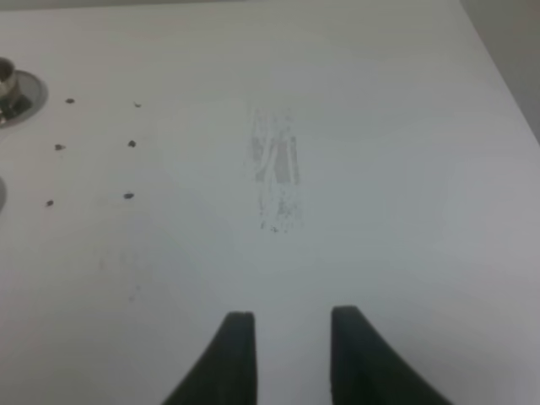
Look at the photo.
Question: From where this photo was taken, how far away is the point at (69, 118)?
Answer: around 0.531m

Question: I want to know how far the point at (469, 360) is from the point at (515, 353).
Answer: around 0.293m

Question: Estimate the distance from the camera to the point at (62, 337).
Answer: around 0.376m

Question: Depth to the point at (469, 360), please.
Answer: around 0.364m

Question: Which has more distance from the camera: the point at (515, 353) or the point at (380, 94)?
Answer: the point at (380, 94)

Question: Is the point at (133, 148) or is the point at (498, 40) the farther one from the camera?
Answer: the point at (498, 40)

